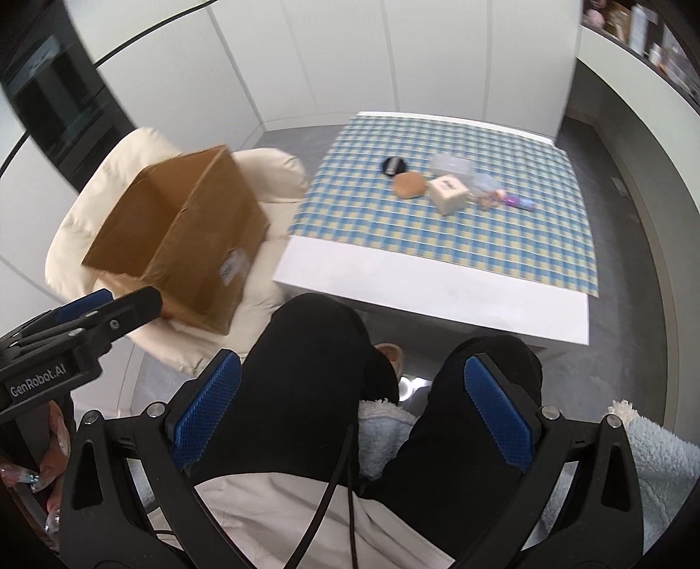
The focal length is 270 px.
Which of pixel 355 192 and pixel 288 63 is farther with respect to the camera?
pixel 288 63

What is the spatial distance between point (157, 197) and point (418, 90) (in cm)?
122.8

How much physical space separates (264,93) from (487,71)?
122.1cm

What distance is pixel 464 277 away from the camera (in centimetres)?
38.6

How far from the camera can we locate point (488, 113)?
3.486 feet

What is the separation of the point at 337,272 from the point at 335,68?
4.031 feet

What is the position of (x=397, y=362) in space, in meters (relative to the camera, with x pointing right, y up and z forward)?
(0.130, -0.235, 0.715)

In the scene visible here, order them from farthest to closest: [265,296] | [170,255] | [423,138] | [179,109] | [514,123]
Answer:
[514,123] > [179,109] > [423,138] > [265,296] > [170,255]

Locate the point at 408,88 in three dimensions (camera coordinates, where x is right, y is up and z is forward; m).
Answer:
(0.289, 0.939, 1.088)

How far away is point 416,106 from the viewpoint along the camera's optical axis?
3.851ft

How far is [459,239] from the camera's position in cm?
41.6

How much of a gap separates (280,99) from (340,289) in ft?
4.75

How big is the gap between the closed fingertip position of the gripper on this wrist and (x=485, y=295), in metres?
0.31

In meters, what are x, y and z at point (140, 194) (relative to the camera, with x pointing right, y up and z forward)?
(-0.491, 0.193, 0.468)

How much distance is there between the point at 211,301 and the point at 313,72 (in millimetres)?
1319

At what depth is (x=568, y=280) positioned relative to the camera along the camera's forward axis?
0.34m

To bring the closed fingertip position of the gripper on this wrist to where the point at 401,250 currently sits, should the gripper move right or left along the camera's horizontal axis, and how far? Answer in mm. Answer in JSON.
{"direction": "right", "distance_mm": 81}

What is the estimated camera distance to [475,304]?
0.36 m

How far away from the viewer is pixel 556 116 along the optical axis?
0.88 m

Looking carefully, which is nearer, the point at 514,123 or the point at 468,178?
the point at 468,178

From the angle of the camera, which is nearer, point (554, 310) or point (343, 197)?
point (554, 310)

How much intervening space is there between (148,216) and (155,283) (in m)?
0.35

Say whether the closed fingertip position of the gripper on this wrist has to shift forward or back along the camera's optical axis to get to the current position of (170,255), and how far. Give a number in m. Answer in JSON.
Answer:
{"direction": "forward", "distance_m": 0.181}

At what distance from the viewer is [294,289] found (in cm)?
45.1

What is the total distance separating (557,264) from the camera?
1.179ft

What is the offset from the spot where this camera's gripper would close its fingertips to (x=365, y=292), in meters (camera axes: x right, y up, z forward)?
(0.020, 0.014, 0.277)

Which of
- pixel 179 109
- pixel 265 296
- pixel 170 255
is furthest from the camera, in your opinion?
pixel 179 109
